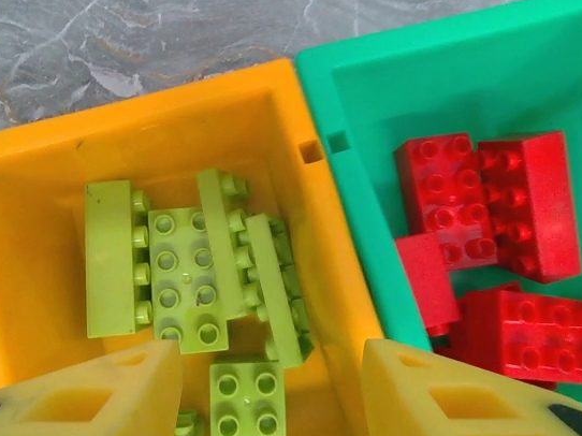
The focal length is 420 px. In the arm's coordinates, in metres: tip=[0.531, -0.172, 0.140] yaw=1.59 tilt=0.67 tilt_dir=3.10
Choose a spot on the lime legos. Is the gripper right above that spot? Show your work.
Lime legos: at (190, 278)
Going straight down, the gripper lands at: (259, 329)
Offset right in the image ≈ -0.031 m
Offset up in the image ≈ 0.023 m
Image right, in the arm's axes = (cos(yaw), sin(yaw)) = (cos(1.59), sin(1.59)) = (-0.019, 1.000)
Image up, in the arm's axes = (-sin(yaw), cos(yaw)) = (-1.000, -0.019)
Move = offset right × image right + offset up × image up = -0.031 × (-0.019, 1.000) + 0.023 × (-1.000, -0.019) = (-0.022, -0.031) m
New position = tip + move = (0.531, -0.172) + (-0.022, -0.031) = (0.509, -0.203) m
Length of the move = √((-0.022)² + (-0.031)²) = 0.038 m
Lined up (within 0.02 m)? 0.038 ≥ 0.02, so no
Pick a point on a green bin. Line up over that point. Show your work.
Green bin: at (432, 54)
Going straight down, the gripper lands at: (259, 329)
Offset right in the image ≈ 0.058 m
Offset up in the image ≈ 0.098 m
Image right, in the arm's axes = (cos(yaw), sin(yaw)) = (cos(1.59), sin(1.59)) = (-0.019, 1.000)
Image up, in the arm's axes = (-sin(yaw), cos(yaw)) = (-1.000, -0.019)
Move = offset right × image right + offset up × image up = 0.058 × (-0.019, 1.000) + 0.098 × (-1.000, -0.019) = (-0.099, 0.056) m
New position = tip + move = (0.531, -0.172) + (-0.099, 0.056) = (0.432, -0.116) m
Length of the move = √((-0.099)² + 0.056²) = 0.114 m
Lined up to begin with (within 0.02 m)? 0.114 ≥ 0.02, so no
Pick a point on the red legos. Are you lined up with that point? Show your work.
Red legos: at (485, 204)
Going straight down, the gripper lands at: (259, 329)
Offset right in the image ≈ 0.103 m
Offset up in the image ≈ 0.057 m
Image right, in the arm's axes = (cos(yaw), sin(yaw)) = (cos(1.59), sin(1.59)) = (-0.019, 1.000)
Image up, in the arm's axes = (-sin(yaw), cos(yaw)) = (-1.000, -0.019)
Move = offset right × image right + offset up × image up = 0.103 × (-0.019, 1.000) + 0.057 × (-1.000, -0.019) = (-0.059, 0.102) m
New position = tip + move = (0.531, -0.172) + (-0.059, 0.102) = (0.472, -0.070) m
Length of the move = √((-0.059)² + 0.102²) = 0.118 m
Lined up (within 0.02 m)? 0.118 ≥ 0.02, so no
